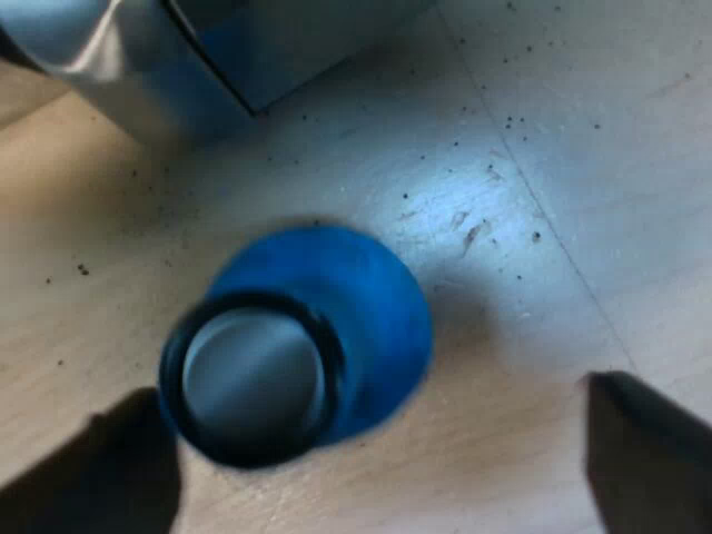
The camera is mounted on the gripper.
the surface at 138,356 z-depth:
15.7 centimeters
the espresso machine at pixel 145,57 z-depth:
9.7 centimeters
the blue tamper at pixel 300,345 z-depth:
8.8 centimeters
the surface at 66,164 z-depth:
14.9 centimeters
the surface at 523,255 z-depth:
15.9 centimeters
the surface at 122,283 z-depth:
15.4 centimeters
